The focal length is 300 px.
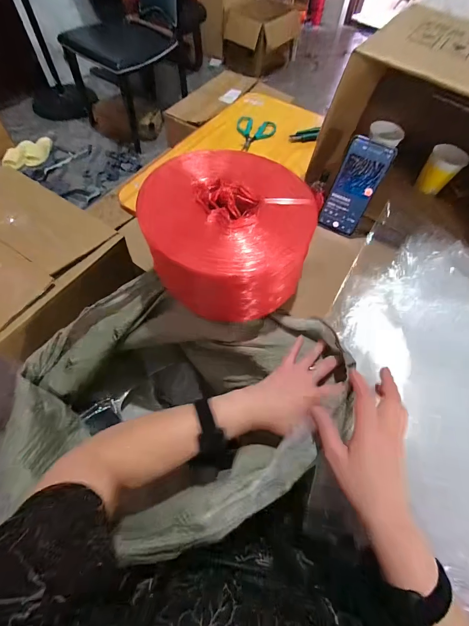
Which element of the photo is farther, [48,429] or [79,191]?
[79,191]

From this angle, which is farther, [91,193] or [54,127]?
[54,127]

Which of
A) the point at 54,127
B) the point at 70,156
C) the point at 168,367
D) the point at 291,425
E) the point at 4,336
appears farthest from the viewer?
the point at 54,127

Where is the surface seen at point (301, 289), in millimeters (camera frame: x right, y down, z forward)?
(132, -46, 582)

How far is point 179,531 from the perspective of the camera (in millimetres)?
305

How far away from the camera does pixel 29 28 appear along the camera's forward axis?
1.823 m

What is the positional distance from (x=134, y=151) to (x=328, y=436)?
6.521 feet

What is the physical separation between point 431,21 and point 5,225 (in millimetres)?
958

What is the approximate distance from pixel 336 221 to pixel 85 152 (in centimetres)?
182.1

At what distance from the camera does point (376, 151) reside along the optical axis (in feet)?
1.629

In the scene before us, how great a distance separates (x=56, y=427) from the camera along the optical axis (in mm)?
548

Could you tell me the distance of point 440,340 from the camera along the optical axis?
459 millimetres

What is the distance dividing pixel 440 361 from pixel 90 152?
2061 mm

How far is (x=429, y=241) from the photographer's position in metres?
0.541

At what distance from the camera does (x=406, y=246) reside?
54.6 centimetres

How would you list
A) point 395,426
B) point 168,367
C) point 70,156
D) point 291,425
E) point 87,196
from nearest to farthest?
point 395,426
point 291,425
point 168,367
point 87,196
point 70,156

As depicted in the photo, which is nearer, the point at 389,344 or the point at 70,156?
the point at 389,344

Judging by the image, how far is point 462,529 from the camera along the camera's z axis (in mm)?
359

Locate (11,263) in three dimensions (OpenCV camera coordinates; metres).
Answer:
(-0.529, -0.116, 0.703)

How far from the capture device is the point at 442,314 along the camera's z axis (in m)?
0.469

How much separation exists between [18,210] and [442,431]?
99.4 cm

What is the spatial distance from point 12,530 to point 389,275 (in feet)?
1.835

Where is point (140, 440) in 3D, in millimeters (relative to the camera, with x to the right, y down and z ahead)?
(-105, 142, 331)
